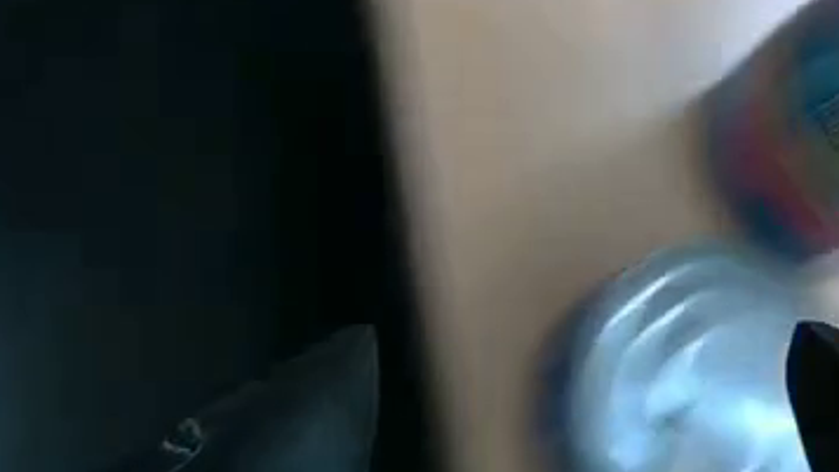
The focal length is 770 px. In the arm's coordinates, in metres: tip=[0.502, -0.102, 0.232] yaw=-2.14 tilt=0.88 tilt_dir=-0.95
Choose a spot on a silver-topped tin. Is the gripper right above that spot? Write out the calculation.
Silver-topped tin: at (687, 414)
Going straight down, the gripper lands at: (415, 456)
Offset right in the picture ≈ 0.058 m
Offset up in the picture ≈ 0.008 m
Picture right, in the arm's axes = (cos(yaw), sin(yaw)) = (cos(-2.14), sin(-2.14)) = (-0.539, -0.842)
Picture up, in the arm's axes = (-sin(yaw), cos(yaw)) = (0.842, -0.539)
Move = offset right * picture right + offset up * picture up = 0.058 * (-0.539, -0.842) + 0.008 * (0.842, -0.539) = (-0.025, -0.053) m
Target = tip + move = (0.502, -0.102) + (-0.025, -0.053) = (0.477, -0.155) m
Distance to move = sqrt((-0.025)^2 + (-0.053)^2) = 0.059 m
Lined up (within 0.02 m)? 0.059 >= 0.02, so no
